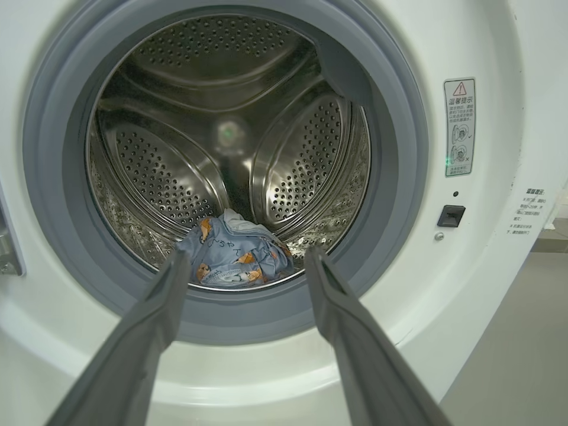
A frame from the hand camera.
Question: What distance separates the surface at column 35, row 60 from the camera? Give it in inches.
Answer: Approximately 6.7 in.

Question: What depth would a depth sensor at the camera report for the surface at column 212, row 261? Give it in inches.
Answer: The surface at column 212, row 261 sits about 15.9 in away.

Question: Which of these is closer to the viewer: the surface at column 437, row 324 or the surface at column 557, row 113?
Answer: The surface at column 557, row 113 sits closer.

Question: How far is the surface at column 429, row 144 from the surface at column 212, row 261? Give it in inches.
Answer: I'd say 11.6 in.

Question: Which of the surface at column 429, row 144 and the surface at column 299, row 17 is at the greater distance from the camera?
Answer: The surface at column 429, row 144 is further.

Question: Give me the direct distance from the surface at column 86, row 265 to the surface at column 299, row 17. Give it in inches.
Answer: Straight line: 10.2 in.

